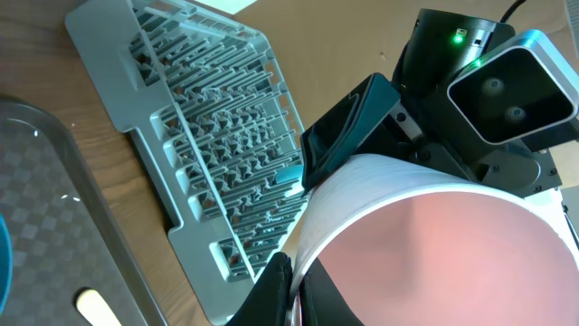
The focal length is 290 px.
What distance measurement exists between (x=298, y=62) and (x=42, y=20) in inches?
25.36

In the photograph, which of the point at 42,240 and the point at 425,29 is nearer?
the point at 425,29

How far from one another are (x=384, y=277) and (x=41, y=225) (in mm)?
323

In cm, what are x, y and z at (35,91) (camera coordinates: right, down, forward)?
(-28.1, -8.0, 31.9)

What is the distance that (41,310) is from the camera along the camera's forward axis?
0.864ft

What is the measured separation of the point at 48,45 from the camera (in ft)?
1.140

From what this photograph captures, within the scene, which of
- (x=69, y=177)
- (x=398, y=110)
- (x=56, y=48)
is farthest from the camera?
(x=56, y=48)

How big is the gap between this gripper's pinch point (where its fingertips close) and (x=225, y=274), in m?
0.355

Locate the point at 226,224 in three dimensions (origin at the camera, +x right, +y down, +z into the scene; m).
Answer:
(-0.086, 0.080, 0.391)

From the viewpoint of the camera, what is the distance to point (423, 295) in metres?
0.122

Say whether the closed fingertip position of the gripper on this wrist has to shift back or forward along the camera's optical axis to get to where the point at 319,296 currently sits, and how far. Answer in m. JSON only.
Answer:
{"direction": "back", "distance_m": 0.031}

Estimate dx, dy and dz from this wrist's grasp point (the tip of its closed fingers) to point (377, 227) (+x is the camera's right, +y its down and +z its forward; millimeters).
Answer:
(41, -4, 42)

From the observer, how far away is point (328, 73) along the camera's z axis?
34.71 inches

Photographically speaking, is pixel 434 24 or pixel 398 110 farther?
pixel 434 24

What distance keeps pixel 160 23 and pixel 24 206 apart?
33.4 cm

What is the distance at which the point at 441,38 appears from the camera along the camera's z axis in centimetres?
20.6

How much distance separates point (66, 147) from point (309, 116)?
0.693 metres

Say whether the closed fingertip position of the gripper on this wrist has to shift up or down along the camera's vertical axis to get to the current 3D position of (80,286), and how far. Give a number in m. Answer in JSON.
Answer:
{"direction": "down", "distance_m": 0.091}

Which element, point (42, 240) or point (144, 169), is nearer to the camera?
point (42, 240)

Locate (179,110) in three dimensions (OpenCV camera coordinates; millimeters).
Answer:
(-142, -68, 371)

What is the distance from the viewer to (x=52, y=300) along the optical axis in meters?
0.273

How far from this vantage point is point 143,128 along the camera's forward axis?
1.258ft

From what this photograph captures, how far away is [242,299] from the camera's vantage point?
1.358 ft

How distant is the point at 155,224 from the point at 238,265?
0.129 meters

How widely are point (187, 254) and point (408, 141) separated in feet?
1.146

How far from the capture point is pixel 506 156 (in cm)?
22.0

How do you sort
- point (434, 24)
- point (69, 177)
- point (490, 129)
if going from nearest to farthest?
point (490, 129), point (434, 24), point (69, 177)
